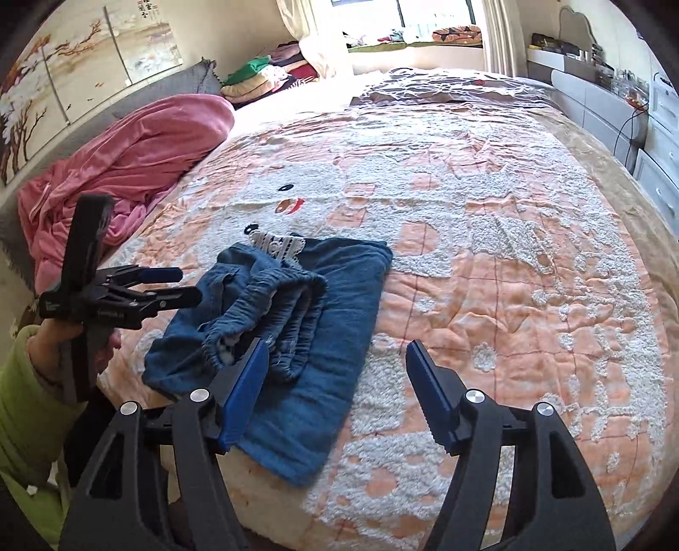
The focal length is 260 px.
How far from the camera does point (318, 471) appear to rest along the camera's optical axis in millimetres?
143

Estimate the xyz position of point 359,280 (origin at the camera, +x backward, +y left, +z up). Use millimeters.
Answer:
(-228, -19, -1)

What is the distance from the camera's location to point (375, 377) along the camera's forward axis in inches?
7.27

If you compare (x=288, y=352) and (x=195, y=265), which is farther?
(x=195, y=265)

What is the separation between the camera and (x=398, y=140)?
45.7 cm

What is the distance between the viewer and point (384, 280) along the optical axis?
0.815 feet

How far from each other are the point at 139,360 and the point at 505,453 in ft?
1.27

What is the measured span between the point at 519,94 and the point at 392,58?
83.40 inches

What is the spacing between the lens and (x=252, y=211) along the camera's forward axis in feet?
1.36

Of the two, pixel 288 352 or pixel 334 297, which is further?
pixel 334 297

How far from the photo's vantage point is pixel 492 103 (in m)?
0.53

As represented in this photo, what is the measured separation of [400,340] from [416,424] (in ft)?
0.23

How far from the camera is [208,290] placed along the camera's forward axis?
0.767 feet

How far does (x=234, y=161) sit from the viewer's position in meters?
0.66

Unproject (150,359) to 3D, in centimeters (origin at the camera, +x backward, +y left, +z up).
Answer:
(-19.3, 17.8, -7.6)

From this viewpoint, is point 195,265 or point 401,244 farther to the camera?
point 195,265

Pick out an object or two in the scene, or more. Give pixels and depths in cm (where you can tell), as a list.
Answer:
- pants (339, 288): 22.8 cm
- green sleeve (33, 402)
- pink blanket (127, 148)
- grey quilt (446, 85): 72.6 cm

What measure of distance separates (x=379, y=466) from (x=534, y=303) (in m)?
0.19
